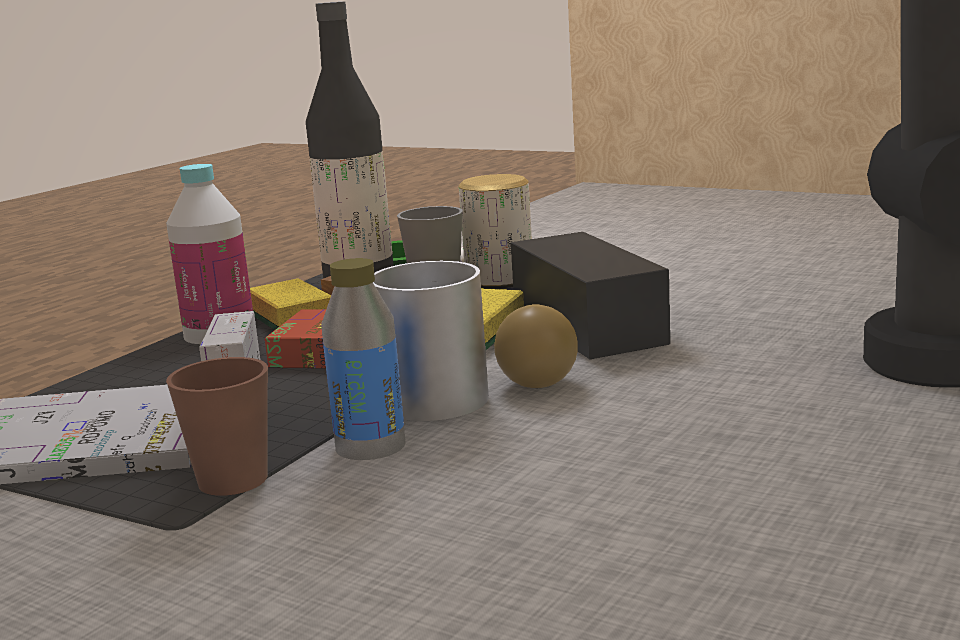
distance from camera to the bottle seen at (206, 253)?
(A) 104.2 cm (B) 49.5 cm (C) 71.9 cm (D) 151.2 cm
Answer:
(A) 104.2 cm
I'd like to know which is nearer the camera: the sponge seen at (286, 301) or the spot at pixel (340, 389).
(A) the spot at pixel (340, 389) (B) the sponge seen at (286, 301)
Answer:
(A) the spot at pixel (340, 389)
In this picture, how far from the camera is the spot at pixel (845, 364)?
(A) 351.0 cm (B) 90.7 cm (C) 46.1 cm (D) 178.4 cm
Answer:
(B) 90.7 cm
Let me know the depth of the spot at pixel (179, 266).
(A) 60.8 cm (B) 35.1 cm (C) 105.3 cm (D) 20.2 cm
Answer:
(C) 105.3 cm
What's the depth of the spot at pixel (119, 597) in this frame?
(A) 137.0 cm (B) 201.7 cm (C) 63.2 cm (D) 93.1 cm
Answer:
(C) 63.2 cm
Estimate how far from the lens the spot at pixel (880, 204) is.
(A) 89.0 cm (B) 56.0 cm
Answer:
(A) 89.0 cm
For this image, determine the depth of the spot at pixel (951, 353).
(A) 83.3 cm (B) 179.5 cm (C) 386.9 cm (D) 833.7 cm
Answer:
(A) 83.3 cm
